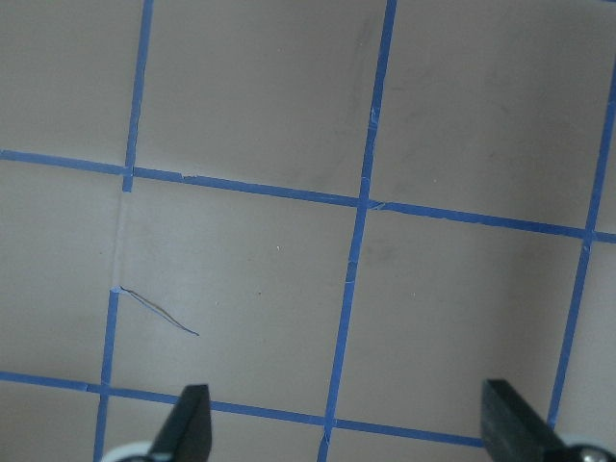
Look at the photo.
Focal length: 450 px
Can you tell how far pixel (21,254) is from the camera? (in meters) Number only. 0.475
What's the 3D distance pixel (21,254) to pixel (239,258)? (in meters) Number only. 0.232
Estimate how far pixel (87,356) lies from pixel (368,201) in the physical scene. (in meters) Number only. 0.345
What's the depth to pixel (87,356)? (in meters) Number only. 0.484
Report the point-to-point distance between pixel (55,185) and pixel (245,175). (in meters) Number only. 0.201
